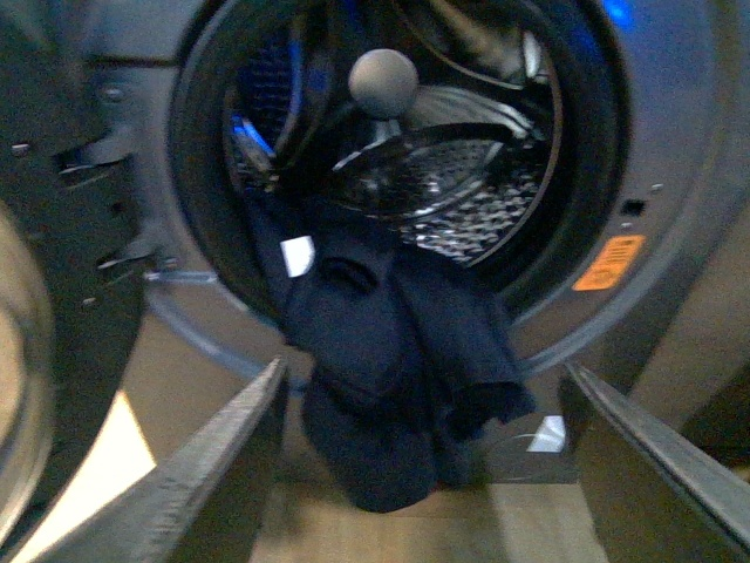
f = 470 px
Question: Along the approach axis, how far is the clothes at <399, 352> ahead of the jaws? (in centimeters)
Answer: 29.2 cm

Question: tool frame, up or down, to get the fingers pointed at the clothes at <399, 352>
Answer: down

